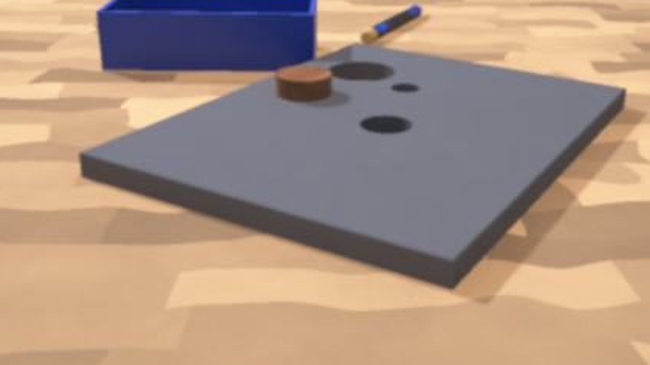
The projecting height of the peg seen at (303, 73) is 0.008 m.
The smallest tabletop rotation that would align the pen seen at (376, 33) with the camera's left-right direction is 63°.
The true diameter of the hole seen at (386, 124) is 0.019 m.
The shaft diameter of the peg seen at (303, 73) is 0.022 m.
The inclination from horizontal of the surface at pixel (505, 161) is 0°.
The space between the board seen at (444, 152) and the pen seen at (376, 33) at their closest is 0.029 m.
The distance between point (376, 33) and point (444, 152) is 0.179 m.
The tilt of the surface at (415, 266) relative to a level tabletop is 90°.
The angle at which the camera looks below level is 24°.
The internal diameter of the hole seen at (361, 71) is 0.030 m.
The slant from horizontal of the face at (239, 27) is 90°.
